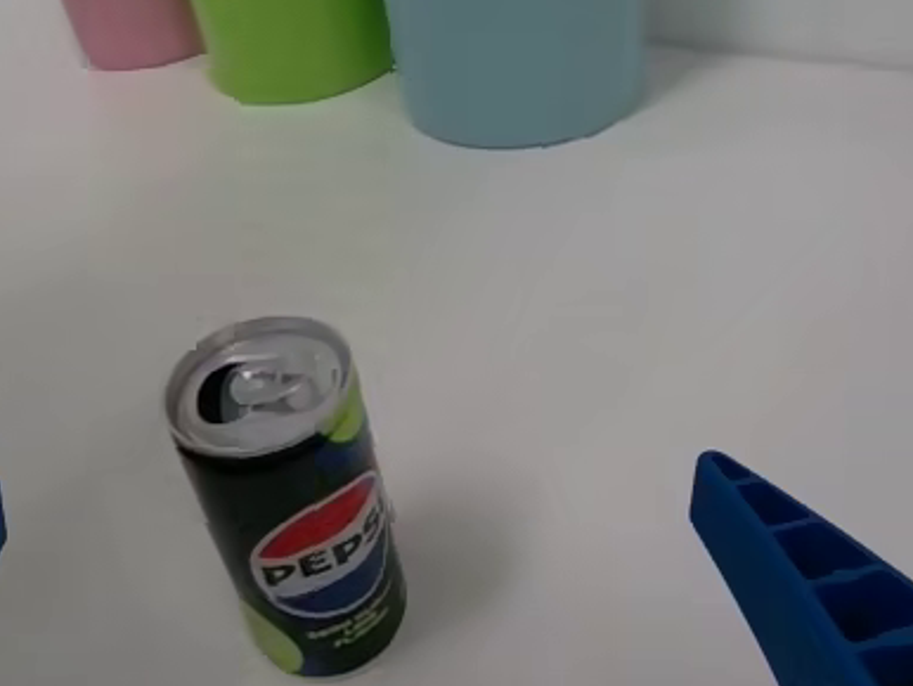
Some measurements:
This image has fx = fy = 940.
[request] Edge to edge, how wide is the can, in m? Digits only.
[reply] 0.048
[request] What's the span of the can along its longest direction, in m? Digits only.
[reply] 0.110
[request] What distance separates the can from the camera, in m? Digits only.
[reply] 0.227
